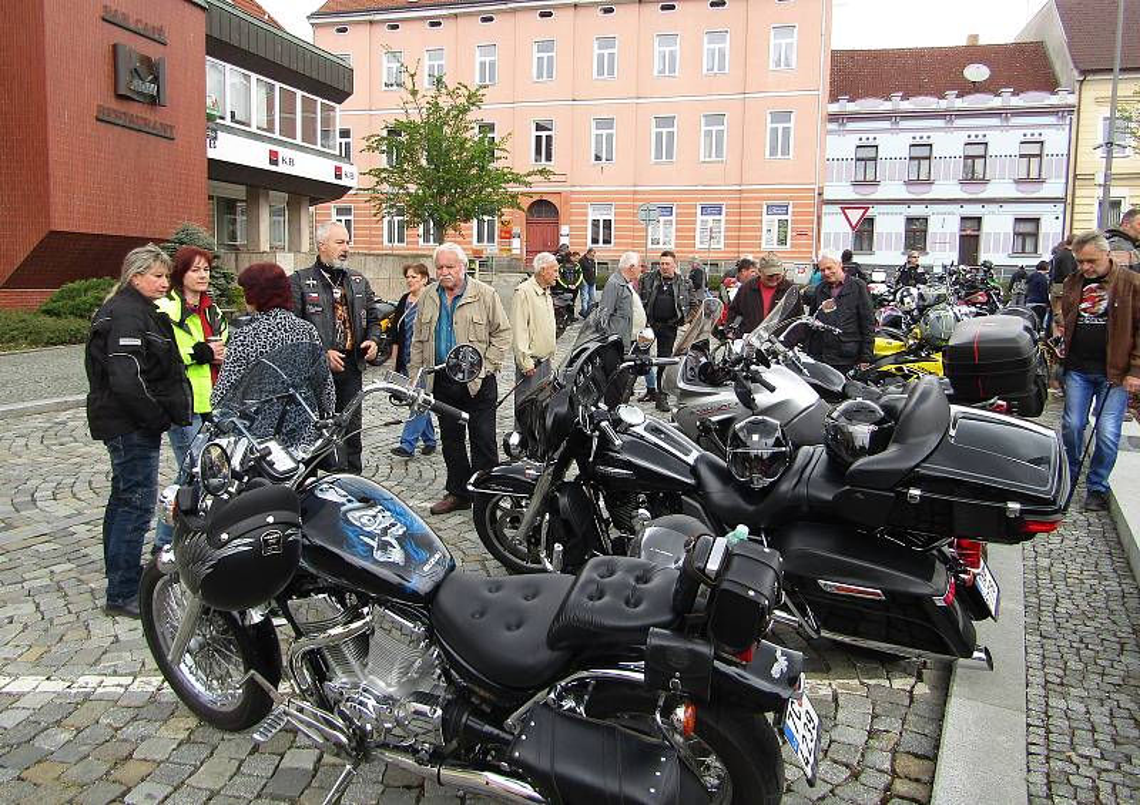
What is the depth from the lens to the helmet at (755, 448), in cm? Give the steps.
Edges: (760, 415), (760, 489)
Physical size across the view ≈ 31.5 cm
Size in pixels = 489 - 415 = 74 px
Focal length ≈ 940 px
Depth = focal length × physical size / size in pixels = 940 × 31.5 / 74 = 400.1 cm
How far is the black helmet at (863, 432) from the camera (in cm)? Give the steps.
Edges: (823, 426), (894, 426)
Physical size across the view ≈ 28.7 cm
Size in pixels = 894 - 823 = 71 px
Depth = focal length × physical size / size in pixels = 940 × 28.7 / 71 = 380.0 cm
